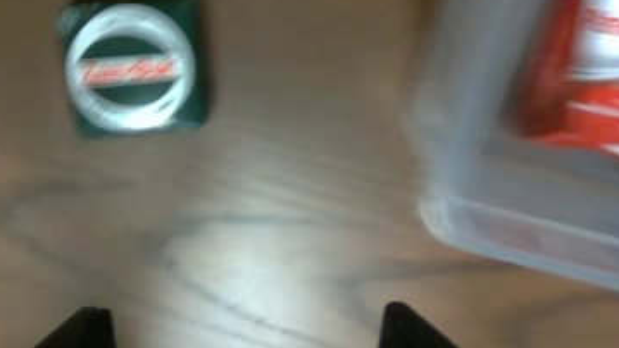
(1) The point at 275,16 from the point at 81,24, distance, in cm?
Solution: My estimate is 9.0 cm.
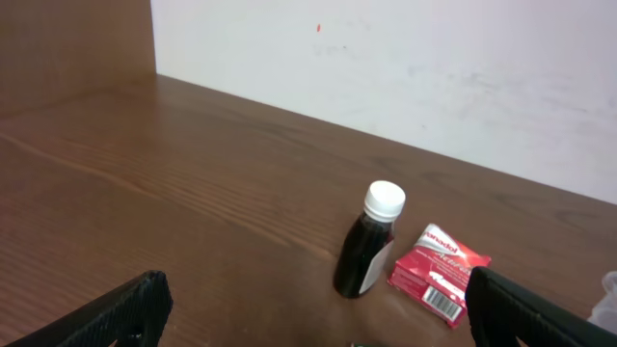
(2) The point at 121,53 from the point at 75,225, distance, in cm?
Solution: My estimate is 42.3 cm.
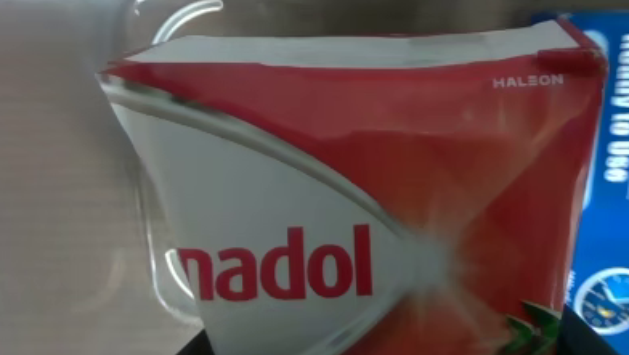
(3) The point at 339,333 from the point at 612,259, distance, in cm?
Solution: My estimate is 9.5 cm.
